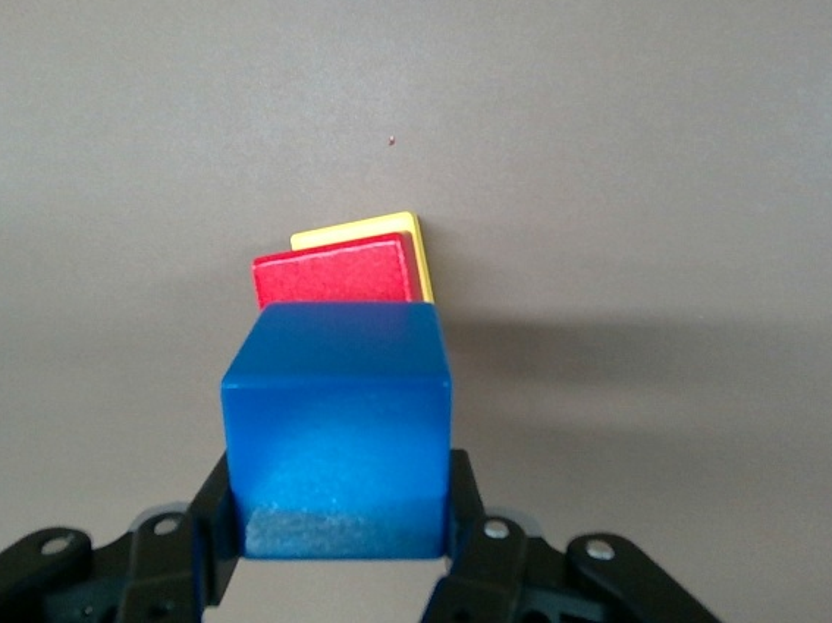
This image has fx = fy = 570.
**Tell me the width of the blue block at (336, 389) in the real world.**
Approximately 0.050 meters.

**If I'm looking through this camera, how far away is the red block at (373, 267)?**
Roughly 0.178 meters.

